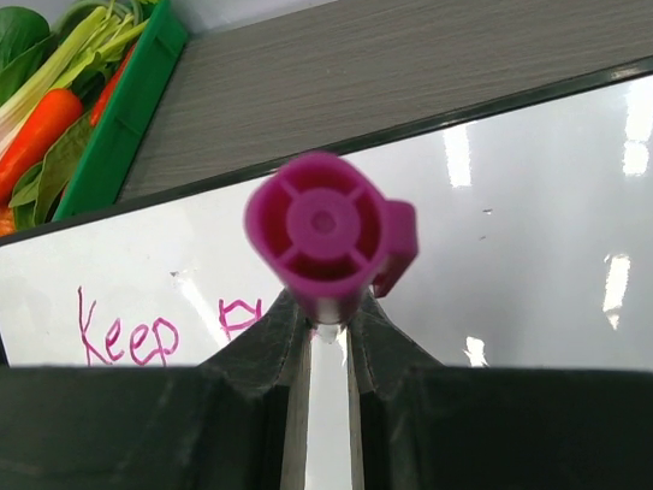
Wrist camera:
depth to point x=41, y=84 (metres): 0.548
nearer of the magenta marker at x=322, y=234 and point x=619, y=51: magenta marker at x=322, y=234
nearer the camera, point x=96, y=254 or point x=3, y=210: point x=96, y=254
point x=275, y=49 distance from viewpoint (metres): 0.532
shallower of point x=516, y=114 and point x=174, y=260: point x=516, y=114
point x=41, y=84 → the magenta marker at x=322, y=234 length (metres): 0.621
